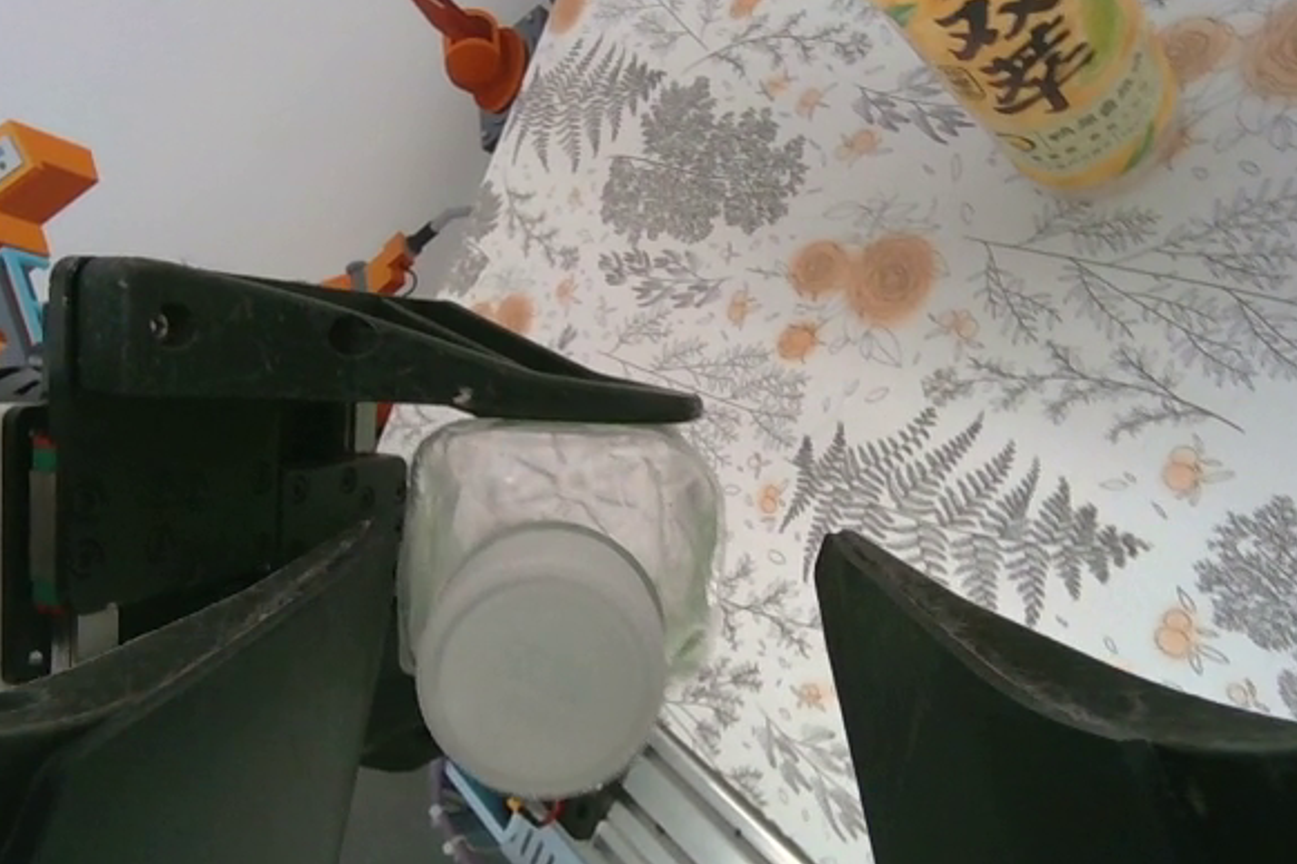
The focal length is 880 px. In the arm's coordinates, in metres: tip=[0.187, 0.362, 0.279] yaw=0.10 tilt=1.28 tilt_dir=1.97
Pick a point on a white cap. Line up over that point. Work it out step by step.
White cap: pixel (543, 668)
Going straight down, the gripper lands at: (603, 544)
Gap right in the image ≈ 0.020 m, after correcting for the viewing angle (in raw pixels, the point is left of the landing spot)
Gap up in the image ≈ -0.022 m
Image right, in the arm's axes = (cos(yaw), sin(yaw)) = (cos(0.10), sin(0.10)) = (0.995, 0.100)
Image up, in the arm's axes = (-sin(yaw), cos(yaw)) = (-0.100, 0.995)
Move = gap right · image right + gap up · image up = 0.020 · (0.995, 0.100) + (-0.022) · (-0.100, 0.995) = (0.022, -0.020) m
Goal = tip + move = (0.187, 0.362) + (0.022, -0.020) = (0.209, 0.342) m
Length of the move = √(0.022² + (-0.020)²) = 0.030 m
Lined up already (within 0.02 m)? 0.030 ≥ 0.02, so no
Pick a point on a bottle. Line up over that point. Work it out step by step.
Bottle: pixel (561, 541)
Going straight down, the gripper lands at: (603, 544)
Gap right in the image ≈ 0.020 m, after correcting for the viewing angle (in raw pixels, the point is left of the landing spot)
Gap up in the image ≈ -0.005 m
Image right, in the arm's axes = (cos(yaw), sin(yaw)) = (cos(0.10), sin(0.10)) = (0.995, 0.100)
Image up, in the arm's axes = (-sin(yaw), cos(yaw)) = (-0.100, 0.995)
Move = gap right · image right + gap up · image up = 0.020 · (0.995, 0.100) + (-0.005) · (-0.100, 0.995) = (0.020, -0.003) m
Goal = tip + move = (0.187, 0.362) + (0.020, -0.003) = (0.207, 0.359) m
Length of the move = √(0.020² + (-0.003)²) = 0.02022 m
Lined up already (within 0.02 m)? 0.02022 ≥ 0.02, so no
